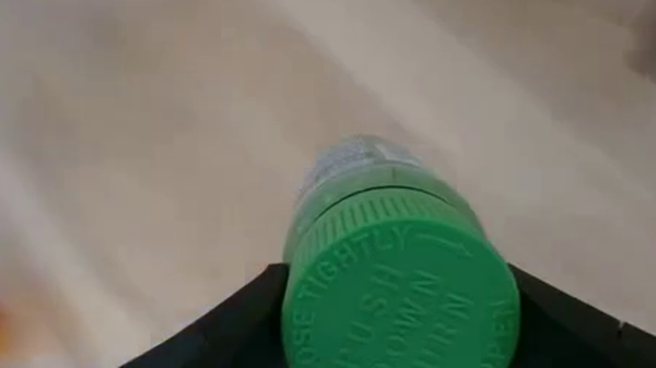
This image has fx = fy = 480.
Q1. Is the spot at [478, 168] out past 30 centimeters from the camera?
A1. Nope.

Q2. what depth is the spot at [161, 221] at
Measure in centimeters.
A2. 28.9 centimeters from the camera.

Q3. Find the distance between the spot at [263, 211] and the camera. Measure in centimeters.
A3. About 26.2 centimeters.

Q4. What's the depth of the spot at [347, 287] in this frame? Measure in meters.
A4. 0.081 meters from the camera.

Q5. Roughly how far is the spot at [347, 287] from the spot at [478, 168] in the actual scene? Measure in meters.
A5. Approximately 0.157 meters.

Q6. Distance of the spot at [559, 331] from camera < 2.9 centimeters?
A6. Nope.

